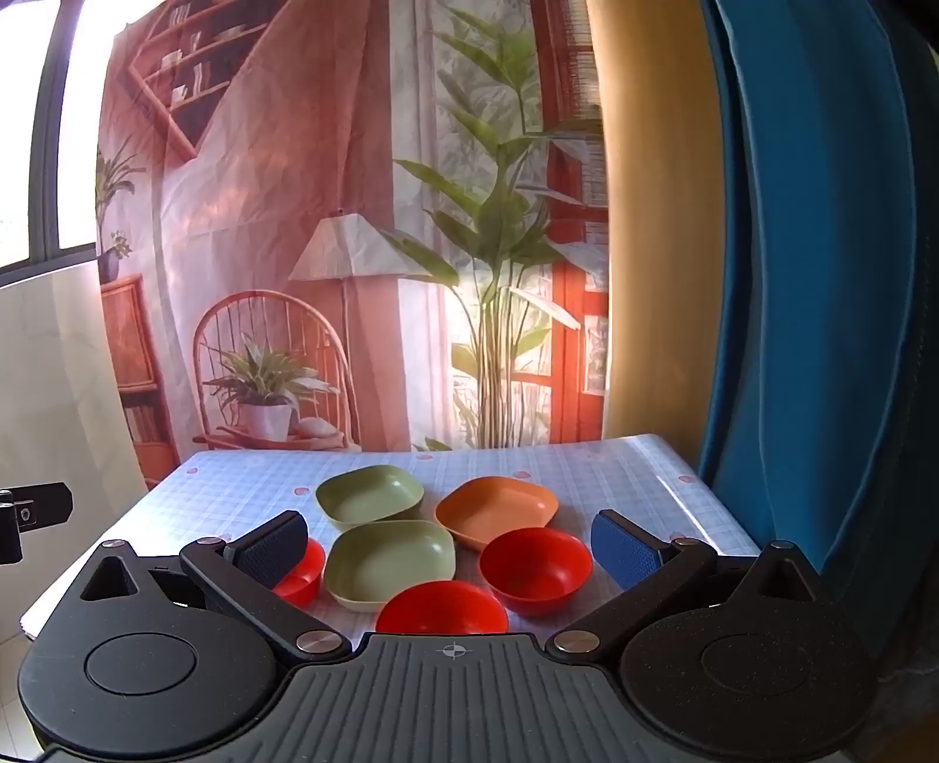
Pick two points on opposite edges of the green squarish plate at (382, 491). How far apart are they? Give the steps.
Actual size ≈ 15.3 cm
Opposite edges: (320, 506), (422, 485)
Size in pixels = √((422 − 320)² + (506 − 485)²) = 104 px
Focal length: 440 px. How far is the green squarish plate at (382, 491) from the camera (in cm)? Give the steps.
Depth = focal length × actual size / size in pixels = 440 × 15.3 / 104 = 64.7 cm
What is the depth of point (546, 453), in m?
0.771
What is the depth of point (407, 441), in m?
0.923
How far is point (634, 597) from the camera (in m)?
0.067
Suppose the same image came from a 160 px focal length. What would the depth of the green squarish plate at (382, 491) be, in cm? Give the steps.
Depth = focal length × actual size / size in pixels = 160 × 15.3 / 104 = 23.5 cm
